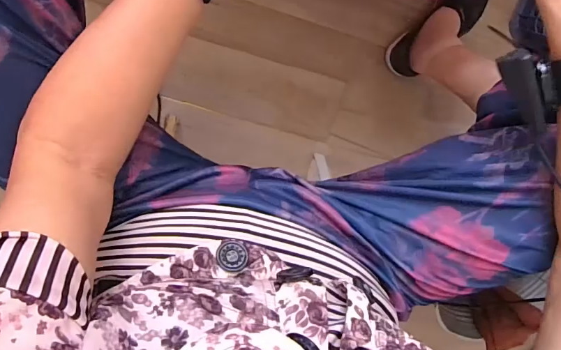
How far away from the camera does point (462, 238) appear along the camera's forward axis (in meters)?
0.39

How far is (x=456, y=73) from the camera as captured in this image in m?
0.57

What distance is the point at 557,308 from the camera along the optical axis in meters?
0.27

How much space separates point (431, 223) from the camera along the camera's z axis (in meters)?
0.41

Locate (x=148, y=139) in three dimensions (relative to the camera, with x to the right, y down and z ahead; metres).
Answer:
(-0.122, -0.029, 0.384)

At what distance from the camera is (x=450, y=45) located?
59.1cm

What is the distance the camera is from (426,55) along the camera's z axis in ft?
2.02

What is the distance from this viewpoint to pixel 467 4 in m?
0.63

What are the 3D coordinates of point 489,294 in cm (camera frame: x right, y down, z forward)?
(39.2, 24.8, 74.0)

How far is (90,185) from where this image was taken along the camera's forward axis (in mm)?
280

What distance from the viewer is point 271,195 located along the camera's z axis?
396 mm

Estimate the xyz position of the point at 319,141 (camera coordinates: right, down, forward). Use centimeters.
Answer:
(7.3, -6.2, 80.4)
